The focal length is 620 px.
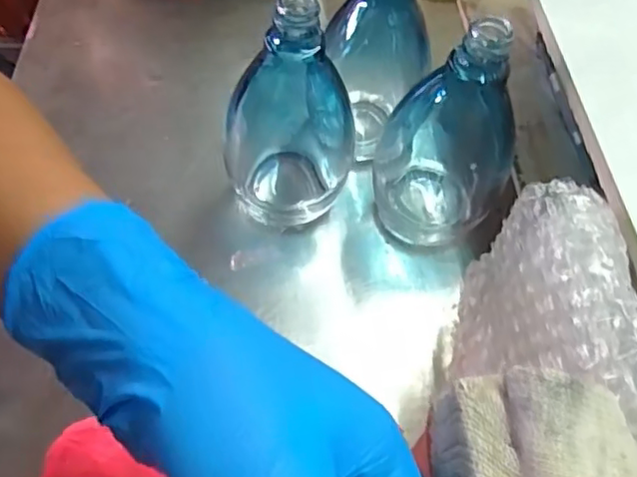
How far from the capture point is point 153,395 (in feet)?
0.55

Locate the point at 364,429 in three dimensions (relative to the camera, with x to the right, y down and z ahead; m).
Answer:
(0.014, 0.056, 0.192)

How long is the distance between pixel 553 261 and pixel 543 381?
6.2cm

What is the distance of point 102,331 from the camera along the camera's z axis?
0.18m

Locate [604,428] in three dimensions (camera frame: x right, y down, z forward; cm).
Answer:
(7.8, 5.1, 17.7)

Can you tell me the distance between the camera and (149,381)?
170mm

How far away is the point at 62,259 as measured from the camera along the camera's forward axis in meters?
0.19

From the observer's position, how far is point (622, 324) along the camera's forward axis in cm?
20.1

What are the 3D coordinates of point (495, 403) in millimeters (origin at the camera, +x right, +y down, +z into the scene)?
(51, 47, 187)

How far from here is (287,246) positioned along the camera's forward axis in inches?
14.91

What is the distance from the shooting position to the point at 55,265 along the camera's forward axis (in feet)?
0.64

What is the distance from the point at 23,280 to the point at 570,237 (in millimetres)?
189

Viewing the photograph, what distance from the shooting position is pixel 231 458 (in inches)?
6.14

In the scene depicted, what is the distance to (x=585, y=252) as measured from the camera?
0.726 ft

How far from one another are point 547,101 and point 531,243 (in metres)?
0.17
